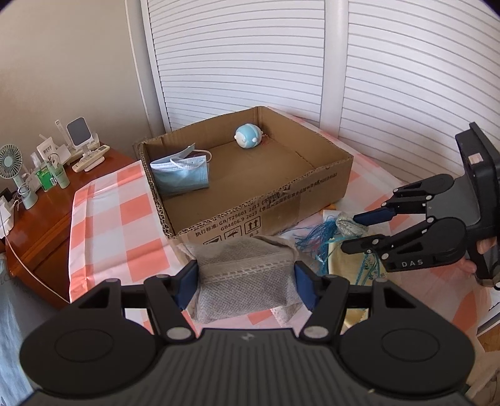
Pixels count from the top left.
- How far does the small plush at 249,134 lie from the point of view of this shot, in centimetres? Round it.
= 41
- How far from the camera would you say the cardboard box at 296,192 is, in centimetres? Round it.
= 26
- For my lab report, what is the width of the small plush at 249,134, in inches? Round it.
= 2
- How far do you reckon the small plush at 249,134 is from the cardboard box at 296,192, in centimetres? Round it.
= 19
